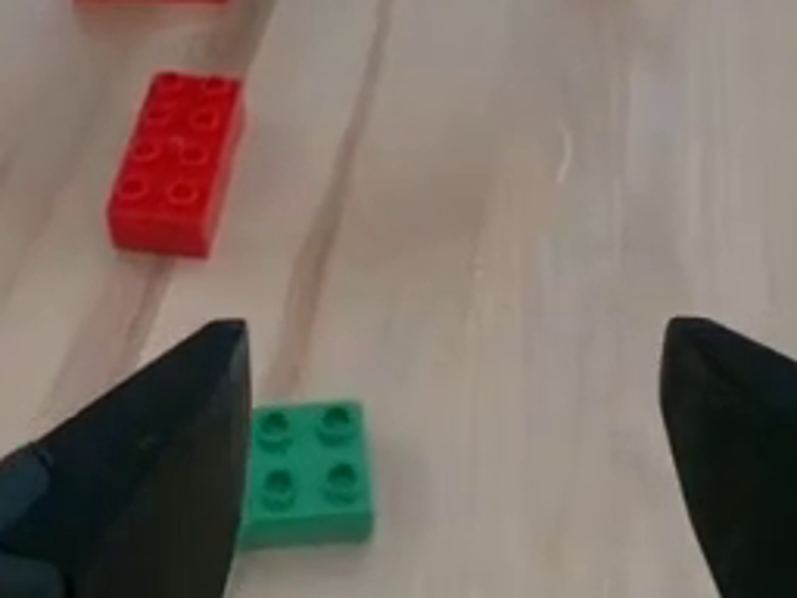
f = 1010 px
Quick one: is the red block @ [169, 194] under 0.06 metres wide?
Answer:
yes
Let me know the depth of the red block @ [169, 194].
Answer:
0.310 metres
